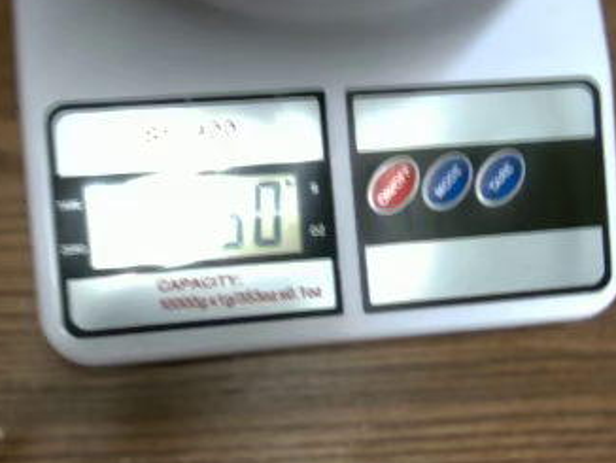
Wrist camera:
Query: Using clock directions with 12 straight ahead, is the display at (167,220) nearer 3 o'clock or 9 o'clock for someone in front of the camera facing it?
Result: 3 o'clock
Query: Sharing only one half of the picture, right or left, which half would mostly leave out the display?
Result: right
